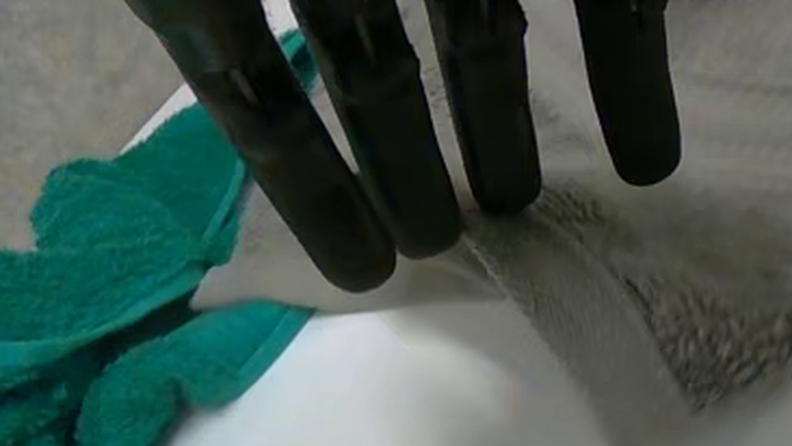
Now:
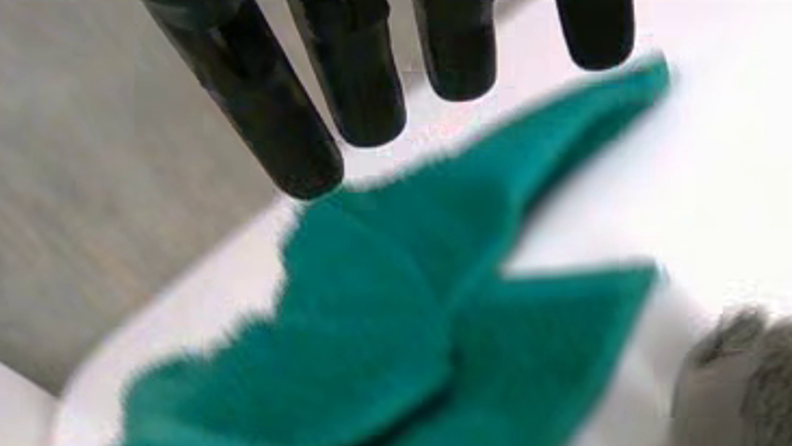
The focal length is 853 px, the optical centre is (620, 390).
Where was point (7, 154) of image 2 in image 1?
out of view
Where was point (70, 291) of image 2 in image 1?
out of view
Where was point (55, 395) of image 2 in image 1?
out of view
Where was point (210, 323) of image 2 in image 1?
out of view
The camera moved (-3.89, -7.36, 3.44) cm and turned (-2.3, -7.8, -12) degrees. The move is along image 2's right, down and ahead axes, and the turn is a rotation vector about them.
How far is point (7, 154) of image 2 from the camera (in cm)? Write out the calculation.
Same point in image 1: out of view, so can't triangulate
Depth by eye ≈ 47.8 cm
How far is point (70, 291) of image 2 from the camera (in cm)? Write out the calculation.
Same point in image 1: out of view, so can't triangulate
Depth by eye ≈ 53.1 cm
